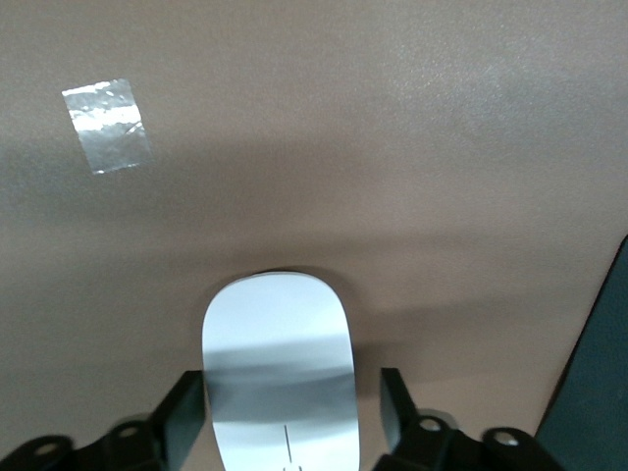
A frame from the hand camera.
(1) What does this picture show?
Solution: A white computer mouse sits between two black gripper fingers on a beige-brown surface, with a small shiny silvery rectangle at the upper left and part of a dark green object at the right edge.
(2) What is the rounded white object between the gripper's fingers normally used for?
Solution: Controlling a computer's pointer
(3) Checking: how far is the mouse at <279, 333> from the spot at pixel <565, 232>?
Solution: 12.6 cm
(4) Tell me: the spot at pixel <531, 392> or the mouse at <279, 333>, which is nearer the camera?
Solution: The mouse at <279, 333>
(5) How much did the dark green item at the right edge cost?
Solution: The photo doesn't show what it cost, so I can't tell.
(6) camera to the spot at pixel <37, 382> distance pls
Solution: 16.4 cm
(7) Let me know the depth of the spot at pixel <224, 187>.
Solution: 14.5 cm
